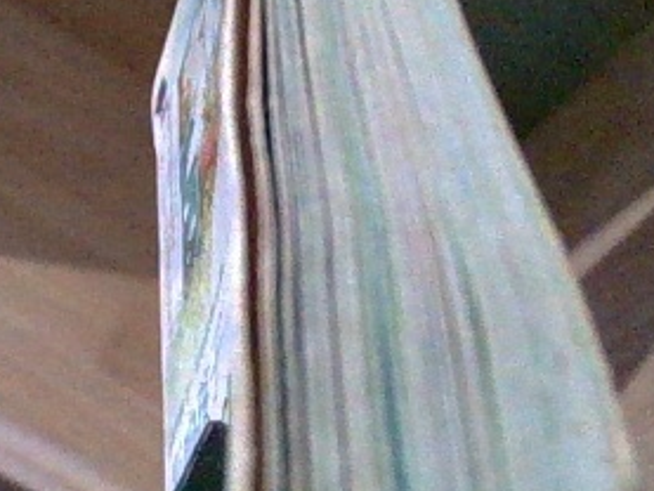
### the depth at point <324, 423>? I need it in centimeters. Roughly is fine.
7 cm

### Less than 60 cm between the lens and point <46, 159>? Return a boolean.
true

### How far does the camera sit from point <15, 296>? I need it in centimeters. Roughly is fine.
33 cm

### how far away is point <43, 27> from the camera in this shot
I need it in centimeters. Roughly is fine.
41 cm

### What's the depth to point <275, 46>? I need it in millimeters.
82 mm

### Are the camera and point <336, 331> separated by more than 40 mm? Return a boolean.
true

